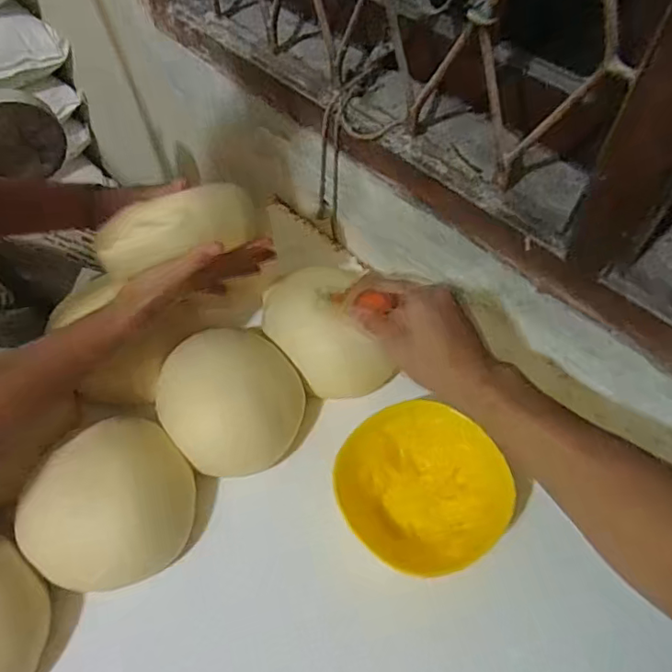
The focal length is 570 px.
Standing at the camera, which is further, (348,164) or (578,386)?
(348,164)

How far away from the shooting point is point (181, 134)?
1013mm

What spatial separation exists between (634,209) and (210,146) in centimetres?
69.0

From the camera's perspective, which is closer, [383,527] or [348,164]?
[383,527]

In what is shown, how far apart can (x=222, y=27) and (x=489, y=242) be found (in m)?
0.450

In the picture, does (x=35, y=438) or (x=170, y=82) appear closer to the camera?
(x=35, y=438)

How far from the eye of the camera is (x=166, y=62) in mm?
862

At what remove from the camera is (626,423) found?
579mm

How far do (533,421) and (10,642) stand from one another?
19.22 inches

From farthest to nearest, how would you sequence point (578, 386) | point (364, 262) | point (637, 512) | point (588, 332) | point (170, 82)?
1. point (170, 82)
2. point (364, 262)
3. point (578, 386)
4. point (588, 332)
5. point (637, 512)

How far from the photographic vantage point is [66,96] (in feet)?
4.134

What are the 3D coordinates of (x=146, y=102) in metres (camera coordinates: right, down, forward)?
(-0.347, -0.427, 1.022)

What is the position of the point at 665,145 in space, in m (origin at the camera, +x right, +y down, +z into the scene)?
(0.227, -0.132, 0.392)

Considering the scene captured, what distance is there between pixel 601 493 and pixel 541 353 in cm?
24.0

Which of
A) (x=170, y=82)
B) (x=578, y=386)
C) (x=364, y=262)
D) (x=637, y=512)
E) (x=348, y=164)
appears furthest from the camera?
(x=170, y=82)

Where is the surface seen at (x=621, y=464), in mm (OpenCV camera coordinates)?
(190, 85, 384)

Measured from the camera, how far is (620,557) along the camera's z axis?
0.390 meters

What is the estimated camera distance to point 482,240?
0.572m

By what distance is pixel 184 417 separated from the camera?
59.0 cm

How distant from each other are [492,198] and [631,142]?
5.73 inches

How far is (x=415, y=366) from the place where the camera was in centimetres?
47.8

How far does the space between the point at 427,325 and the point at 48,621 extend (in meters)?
0.441

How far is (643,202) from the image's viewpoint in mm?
428
